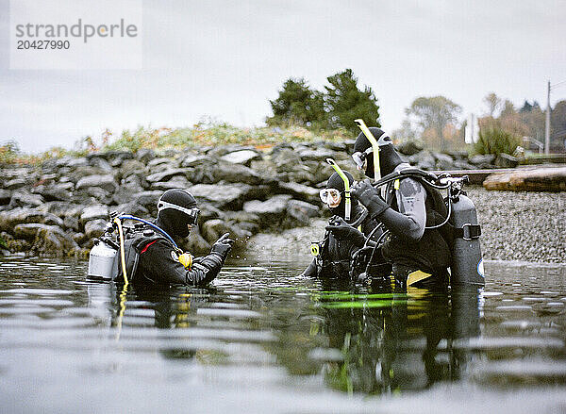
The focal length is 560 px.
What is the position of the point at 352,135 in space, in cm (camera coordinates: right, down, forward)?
(242, -250, 1938)

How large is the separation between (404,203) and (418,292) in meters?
0.73

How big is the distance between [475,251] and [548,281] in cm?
181

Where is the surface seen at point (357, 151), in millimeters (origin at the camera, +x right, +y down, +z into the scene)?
(634, -477, 4762)

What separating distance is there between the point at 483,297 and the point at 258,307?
1.74 m

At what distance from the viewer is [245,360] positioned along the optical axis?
2.11 m

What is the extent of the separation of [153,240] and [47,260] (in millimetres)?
4882

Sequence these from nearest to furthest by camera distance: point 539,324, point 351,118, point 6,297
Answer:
point 539,324 → point 6,297 → point 351,118

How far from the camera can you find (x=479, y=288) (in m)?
4.62

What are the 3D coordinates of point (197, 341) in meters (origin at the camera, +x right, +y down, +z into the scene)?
(-0.38, 0.59, 2.45)

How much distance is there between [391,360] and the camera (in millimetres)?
2100

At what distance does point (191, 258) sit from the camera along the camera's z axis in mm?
4734

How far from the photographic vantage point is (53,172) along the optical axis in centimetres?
1636

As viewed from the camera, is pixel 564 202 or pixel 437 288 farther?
pixel 564 202

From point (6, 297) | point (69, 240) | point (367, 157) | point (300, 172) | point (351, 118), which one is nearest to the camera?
point (6, 297)

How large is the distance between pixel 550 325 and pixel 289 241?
363 inches

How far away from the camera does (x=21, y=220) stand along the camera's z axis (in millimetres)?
12000

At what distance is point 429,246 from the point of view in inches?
176

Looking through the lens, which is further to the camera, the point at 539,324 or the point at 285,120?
the point at 285,120

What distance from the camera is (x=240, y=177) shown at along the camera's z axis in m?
13.6

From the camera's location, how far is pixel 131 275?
4.54m

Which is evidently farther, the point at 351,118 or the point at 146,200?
the point at 351,118

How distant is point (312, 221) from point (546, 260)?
530 cm
